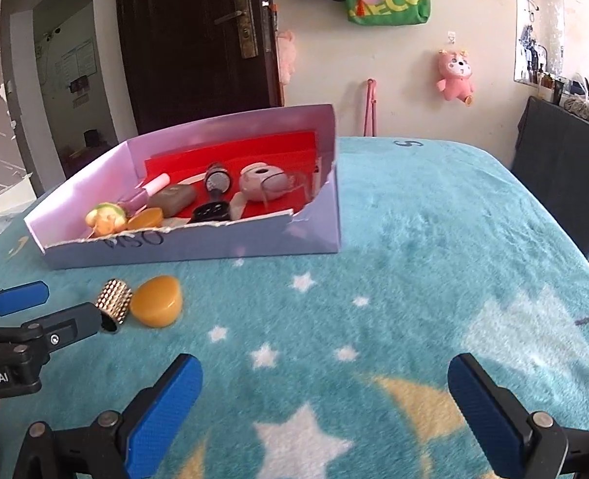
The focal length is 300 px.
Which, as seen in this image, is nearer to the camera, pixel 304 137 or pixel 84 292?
pixel 84 292

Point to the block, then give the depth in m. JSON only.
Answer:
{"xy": [158, 306], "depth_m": 0.164}

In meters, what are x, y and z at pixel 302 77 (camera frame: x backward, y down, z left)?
(-1.141, -0.693, -0.016)

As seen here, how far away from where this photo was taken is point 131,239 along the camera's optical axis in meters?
0.200

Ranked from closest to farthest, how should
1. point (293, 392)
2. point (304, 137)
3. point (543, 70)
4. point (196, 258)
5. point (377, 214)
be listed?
point (293, 392) < point (196, 258) < point (377, 214) < point (304, 137) < point (543, 70)

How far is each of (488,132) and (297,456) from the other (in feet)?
4.818

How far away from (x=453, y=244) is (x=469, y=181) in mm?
132

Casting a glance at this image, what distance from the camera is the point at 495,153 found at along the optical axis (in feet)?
3.803

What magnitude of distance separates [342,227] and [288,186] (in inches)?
2.90

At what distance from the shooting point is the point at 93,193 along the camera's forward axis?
1.063 ft

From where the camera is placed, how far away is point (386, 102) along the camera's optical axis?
1.139m

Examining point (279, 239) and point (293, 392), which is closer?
point (293, 392)

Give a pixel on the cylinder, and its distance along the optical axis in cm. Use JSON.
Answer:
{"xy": [115, 298], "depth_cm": 17.1}

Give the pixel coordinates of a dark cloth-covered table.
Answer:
(581, 175)

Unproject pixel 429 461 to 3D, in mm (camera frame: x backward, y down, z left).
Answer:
(-87, 89, -53)

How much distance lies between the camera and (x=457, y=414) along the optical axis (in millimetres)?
100

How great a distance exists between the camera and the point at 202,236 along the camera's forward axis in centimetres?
19.7

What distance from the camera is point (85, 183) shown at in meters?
0.309

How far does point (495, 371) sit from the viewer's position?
0.367ft

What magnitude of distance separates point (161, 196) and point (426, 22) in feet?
4.055
